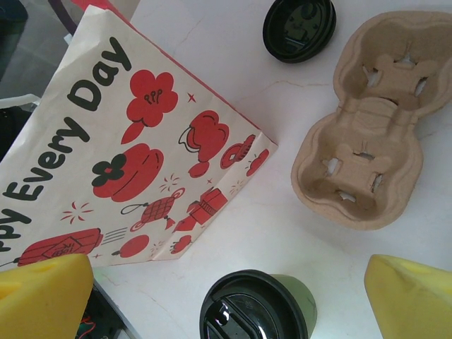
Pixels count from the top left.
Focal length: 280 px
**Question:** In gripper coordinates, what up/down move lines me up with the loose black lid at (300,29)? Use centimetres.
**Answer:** The gripper should go 7.4 centimetres up.

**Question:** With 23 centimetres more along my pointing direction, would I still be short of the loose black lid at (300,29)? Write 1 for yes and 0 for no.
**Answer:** 1

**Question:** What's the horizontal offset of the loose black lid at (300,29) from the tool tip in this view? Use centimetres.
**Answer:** 9.3 centimetres to the right, roughly.

